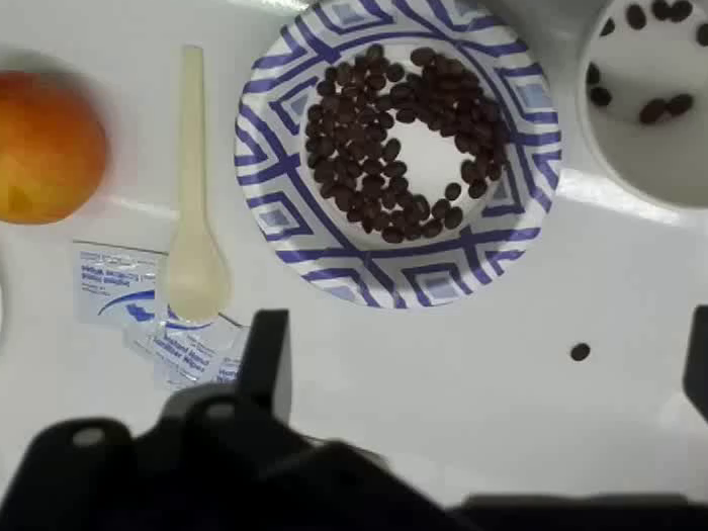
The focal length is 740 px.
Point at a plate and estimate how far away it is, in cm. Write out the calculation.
Position in the image: (426, 271)
Edges: (236, 166), (560, 132)
Size in pixels = √((560 - 236)² + (166 - 132)²) = 326 px
True size ≈ 15.0 cm
Depth = focal length · true size / size in pixels = 740 · 15.0 / 326 = 34.0 cm
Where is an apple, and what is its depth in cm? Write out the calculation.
Position in the image: (21, 135)
Edges: (21, 71), (21, 223)
Size in pixels = 223 - 71 = 152 px
True size ≈ 7.6 cm
Depth = focal length · true size / size in pixels = 740 · 7.6 / 152 = 37.0 cm
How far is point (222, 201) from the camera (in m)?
0.399
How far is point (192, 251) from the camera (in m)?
0.404
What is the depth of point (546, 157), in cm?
33.1
